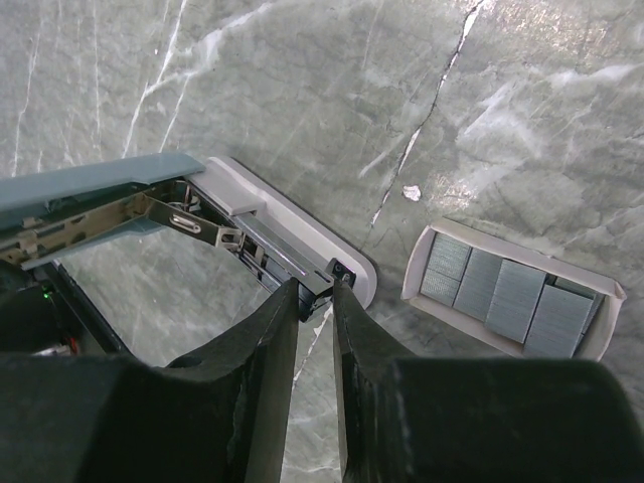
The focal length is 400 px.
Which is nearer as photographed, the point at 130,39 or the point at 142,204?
the point at 142,204

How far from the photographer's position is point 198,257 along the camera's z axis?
0.236m

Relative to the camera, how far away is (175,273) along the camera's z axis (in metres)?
0.257

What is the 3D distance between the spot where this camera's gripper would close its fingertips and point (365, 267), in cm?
2.3

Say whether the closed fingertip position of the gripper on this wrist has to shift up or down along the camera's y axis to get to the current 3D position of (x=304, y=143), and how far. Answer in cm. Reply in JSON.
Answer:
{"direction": "up", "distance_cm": 5.9}

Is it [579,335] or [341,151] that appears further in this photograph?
[341,151]

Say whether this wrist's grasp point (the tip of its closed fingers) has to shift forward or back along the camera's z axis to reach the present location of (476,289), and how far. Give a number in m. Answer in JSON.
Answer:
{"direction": "back", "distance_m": 0.019}

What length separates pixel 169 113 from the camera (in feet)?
0.718

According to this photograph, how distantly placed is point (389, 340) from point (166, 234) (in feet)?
0.666

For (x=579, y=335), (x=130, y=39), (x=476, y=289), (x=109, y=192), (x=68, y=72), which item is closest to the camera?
(x=579, y=335)

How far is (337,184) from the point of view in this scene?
0.162m

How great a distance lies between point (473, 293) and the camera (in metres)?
0.131

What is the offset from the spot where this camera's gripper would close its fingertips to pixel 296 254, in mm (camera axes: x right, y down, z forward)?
(-8, -13, 9)

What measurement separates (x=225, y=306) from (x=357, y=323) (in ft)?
0.495

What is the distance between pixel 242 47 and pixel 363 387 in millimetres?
172

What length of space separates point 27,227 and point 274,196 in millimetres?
90

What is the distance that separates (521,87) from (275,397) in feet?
0.353

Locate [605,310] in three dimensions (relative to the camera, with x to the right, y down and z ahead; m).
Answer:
(0.074, 0.019, 0.105)

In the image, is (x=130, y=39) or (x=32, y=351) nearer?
(x=130, y=39)

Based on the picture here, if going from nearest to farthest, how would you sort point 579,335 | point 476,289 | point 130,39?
point 579,335 < point 476,289 < point 130,39

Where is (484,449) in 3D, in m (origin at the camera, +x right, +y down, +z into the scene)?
(0.012, 0.016, 0.030)

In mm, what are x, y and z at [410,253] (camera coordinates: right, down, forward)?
(31, 5, 150)

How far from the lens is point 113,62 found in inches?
9.47

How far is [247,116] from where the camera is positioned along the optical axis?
183mm

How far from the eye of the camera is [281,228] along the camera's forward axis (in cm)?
17.2

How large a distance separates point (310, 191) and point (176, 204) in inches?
2.34

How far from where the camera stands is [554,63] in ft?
0.355
